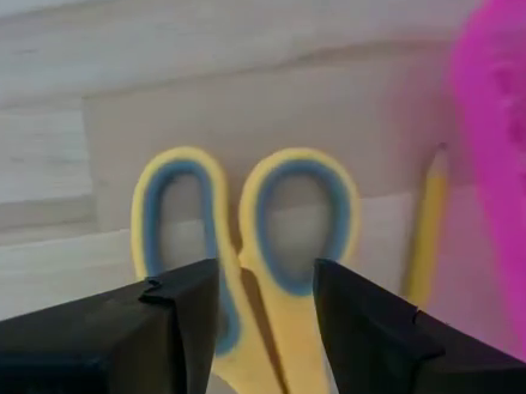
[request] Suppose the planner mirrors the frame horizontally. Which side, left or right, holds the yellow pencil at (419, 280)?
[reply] left
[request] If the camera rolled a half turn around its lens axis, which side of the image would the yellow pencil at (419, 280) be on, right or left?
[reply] left
